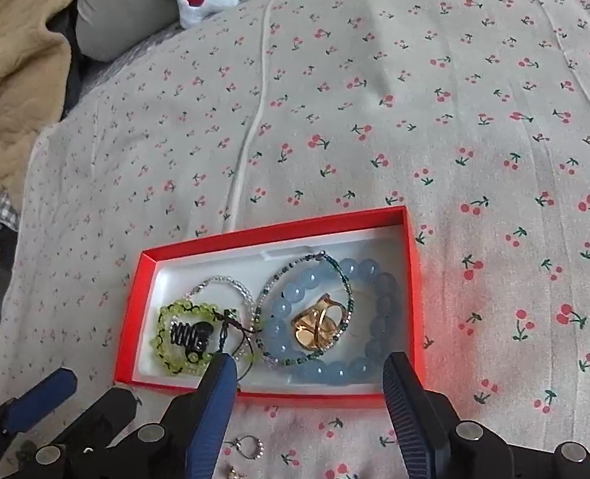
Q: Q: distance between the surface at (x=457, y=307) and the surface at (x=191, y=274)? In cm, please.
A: That's roughly 17.1 cm.
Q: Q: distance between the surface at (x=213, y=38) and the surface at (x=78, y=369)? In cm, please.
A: That's roughly 41.5 cm.
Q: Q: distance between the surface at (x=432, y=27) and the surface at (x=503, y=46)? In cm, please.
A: That's roughly 7.1 cm.
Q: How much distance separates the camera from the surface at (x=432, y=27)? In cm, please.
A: The surface at (x=432, y=27) sits about 29.2 cm away.
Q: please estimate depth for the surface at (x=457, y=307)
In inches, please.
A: I'd estimate 7.5 in.
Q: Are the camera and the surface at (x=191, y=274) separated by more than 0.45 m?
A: no
